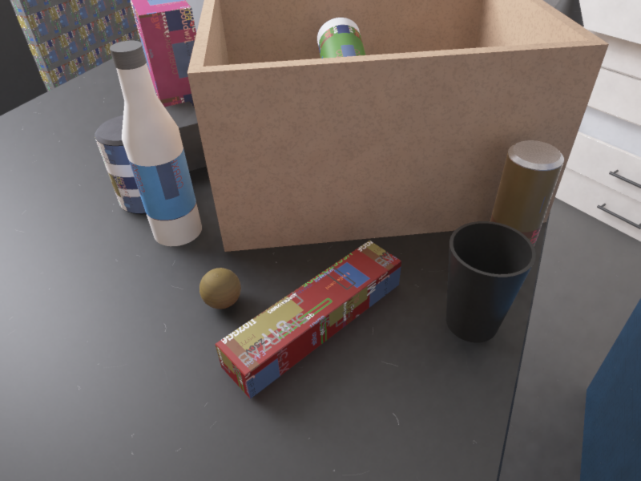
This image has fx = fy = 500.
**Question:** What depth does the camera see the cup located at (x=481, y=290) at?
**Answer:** The depth is 16.9 inches.

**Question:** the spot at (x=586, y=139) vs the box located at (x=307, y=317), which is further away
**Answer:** The spot at (x=586, y=139), by depth.

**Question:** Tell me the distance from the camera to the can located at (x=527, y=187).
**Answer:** It's 19.4 inches away.

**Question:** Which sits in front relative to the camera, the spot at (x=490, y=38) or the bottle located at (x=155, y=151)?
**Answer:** It looks like the bottle located at (x=155, y=151) is nearer.

